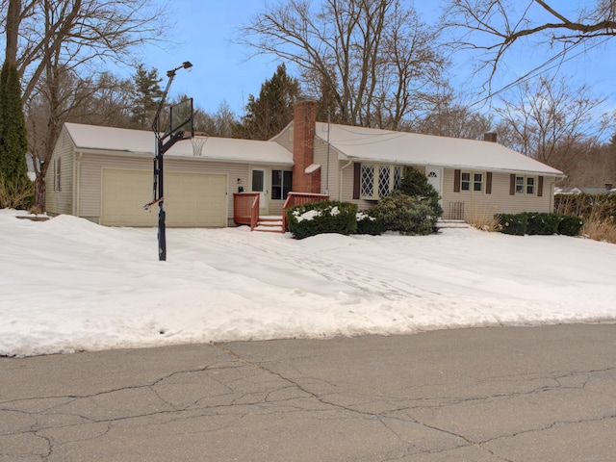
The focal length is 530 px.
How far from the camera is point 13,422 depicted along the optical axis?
3.99 m

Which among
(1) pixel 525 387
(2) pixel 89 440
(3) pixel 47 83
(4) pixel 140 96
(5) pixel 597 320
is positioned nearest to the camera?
(2) pixel 89 440

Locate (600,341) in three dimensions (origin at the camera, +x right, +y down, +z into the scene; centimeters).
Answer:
(421, 159, 757)

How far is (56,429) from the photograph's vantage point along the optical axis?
3.88 metres

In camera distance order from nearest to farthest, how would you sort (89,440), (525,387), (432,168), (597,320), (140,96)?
(89,440) < (525,387) < (597,320) < (432,168) < (140,96)

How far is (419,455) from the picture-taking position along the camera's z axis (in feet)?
12.0

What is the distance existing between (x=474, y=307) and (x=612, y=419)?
5.01 meters

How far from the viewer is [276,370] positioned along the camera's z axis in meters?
5.59

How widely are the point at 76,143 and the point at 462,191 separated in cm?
1687

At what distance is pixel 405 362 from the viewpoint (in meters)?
6.05

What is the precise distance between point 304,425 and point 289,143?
71.6 feet

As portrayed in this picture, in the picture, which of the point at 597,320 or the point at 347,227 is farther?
the point at 347,227

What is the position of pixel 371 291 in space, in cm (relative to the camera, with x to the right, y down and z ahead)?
(129, 123, 1076)

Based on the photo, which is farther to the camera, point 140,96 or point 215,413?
point 140,96

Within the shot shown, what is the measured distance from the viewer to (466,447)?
3.83 m

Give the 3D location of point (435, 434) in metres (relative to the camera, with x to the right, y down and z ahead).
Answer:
(0.97, 1.55, 4.02)

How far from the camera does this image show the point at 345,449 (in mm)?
3738

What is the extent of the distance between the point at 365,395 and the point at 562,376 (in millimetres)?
2372

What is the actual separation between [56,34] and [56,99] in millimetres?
4388

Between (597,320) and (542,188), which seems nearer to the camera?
(597,320)

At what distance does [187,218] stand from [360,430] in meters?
18.4

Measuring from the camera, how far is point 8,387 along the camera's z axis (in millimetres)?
4746

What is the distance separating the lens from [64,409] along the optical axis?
428cm
